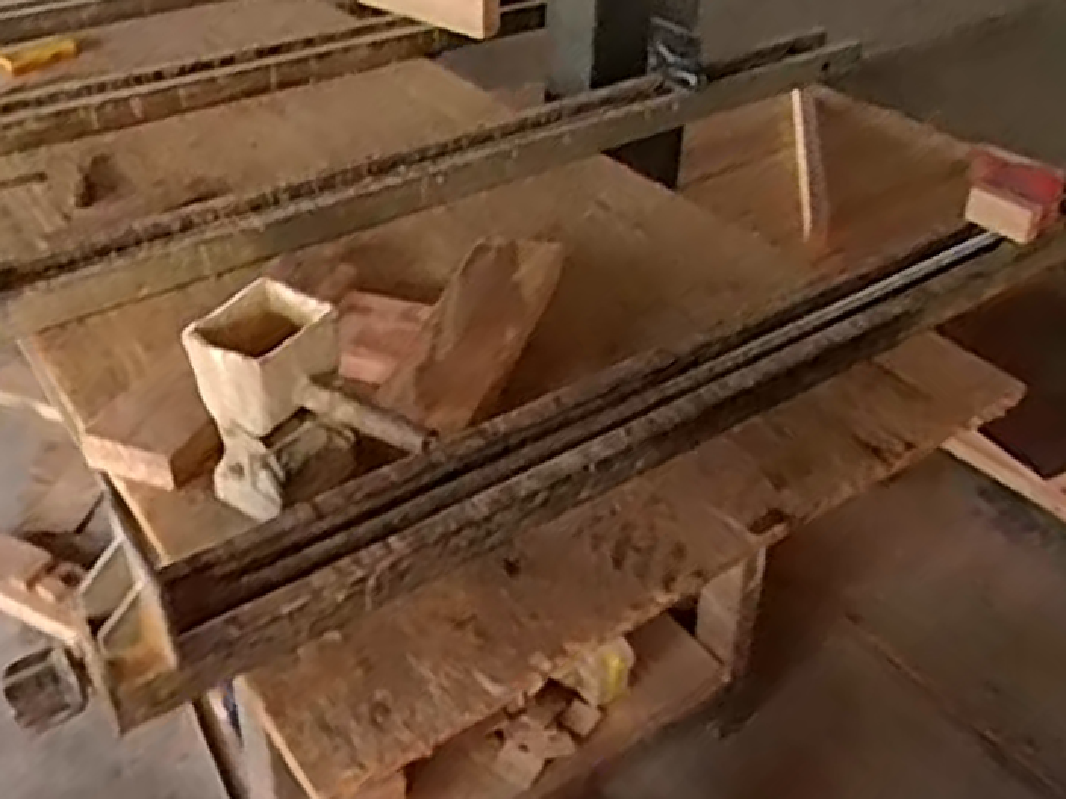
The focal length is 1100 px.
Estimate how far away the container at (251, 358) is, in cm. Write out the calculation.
Edge pixels: (201, 398), (334, 307)
Physical size: about 14.3 cm
Size in pixels = sqrt((334 - 201)^2 + (398 - 307)^2) = 161 px
Depth = focal length * physical size / size in pixels = 1100 * 14.3 / 161 = 97.7 cm
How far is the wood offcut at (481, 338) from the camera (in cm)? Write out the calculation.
Edge pixels: (538, 240), (417, 424)
Physical size: about 23.8 cm
Size in pixels = sqrt((538 - 417)^2 + (424 - 240)^2) = 220 px
Depth = focal length * physical size / size in pixels = 1100 * 23.8 / 220 = 119.0 cm
